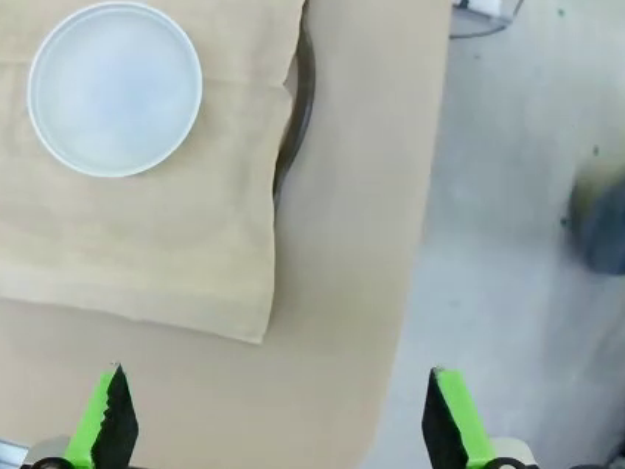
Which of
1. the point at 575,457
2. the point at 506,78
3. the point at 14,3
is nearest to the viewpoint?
the point at 14,3

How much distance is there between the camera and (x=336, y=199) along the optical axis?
399 millimetres

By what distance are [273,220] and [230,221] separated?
3.6 cm

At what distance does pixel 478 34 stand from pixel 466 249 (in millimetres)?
566

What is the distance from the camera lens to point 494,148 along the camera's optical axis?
1341mm

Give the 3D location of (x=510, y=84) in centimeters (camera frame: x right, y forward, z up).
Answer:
(53.3, 132.8, 39.5)

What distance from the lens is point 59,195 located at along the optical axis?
35.5cm

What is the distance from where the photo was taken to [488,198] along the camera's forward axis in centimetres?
135.5

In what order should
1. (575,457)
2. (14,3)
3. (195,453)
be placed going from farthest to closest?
(575,457), (195,453), (14,3)

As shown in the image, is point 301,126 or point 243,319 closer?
point 301,126

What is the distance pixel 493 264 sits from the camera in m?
1.381

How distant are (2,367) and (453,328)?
119.8 cm

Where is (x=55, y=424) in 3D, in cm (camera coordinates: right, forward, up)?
(-20.9, 38.6, -15.7)

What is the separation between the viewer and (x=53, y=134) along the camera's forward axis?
1.031ft

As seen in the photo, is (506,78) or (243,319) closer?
(243,319)

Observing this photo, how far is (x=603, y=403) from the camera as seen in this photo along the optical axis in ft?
4.945

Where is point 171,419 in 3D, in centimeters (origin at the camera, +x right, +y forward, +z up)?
(-11.1, 40.0, -14.8)

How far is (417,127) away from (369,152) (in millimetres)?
44

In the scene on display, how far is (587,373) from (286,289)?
4.734 ft

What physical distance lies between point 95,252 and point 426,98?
0.274 m

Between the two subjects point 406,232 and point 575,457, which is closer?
point 406,232

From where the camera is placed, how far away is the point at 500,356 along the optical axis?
55.87 inches

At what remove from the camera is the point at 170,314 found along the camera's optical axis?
38.0 cm
